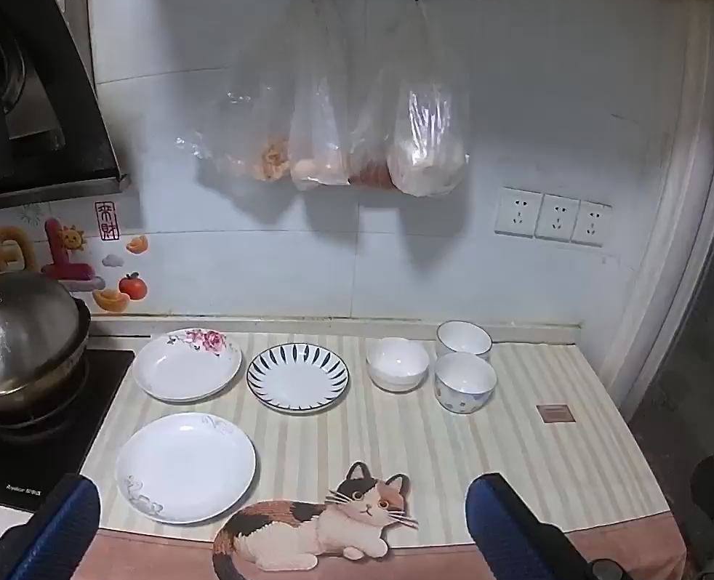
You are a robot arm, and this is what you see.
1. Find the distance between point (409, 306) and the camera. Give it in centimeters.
89.0 centimeters
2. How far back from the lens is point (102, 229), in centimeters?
73.6 centimeters
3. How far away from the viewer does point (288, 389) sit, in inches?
29.6 inches
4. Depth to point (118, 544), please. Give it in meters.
0.447 meters
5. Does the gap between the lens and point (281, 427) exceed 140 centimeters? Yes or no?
no
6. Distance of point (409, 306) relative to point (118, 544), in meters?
0.671 meters
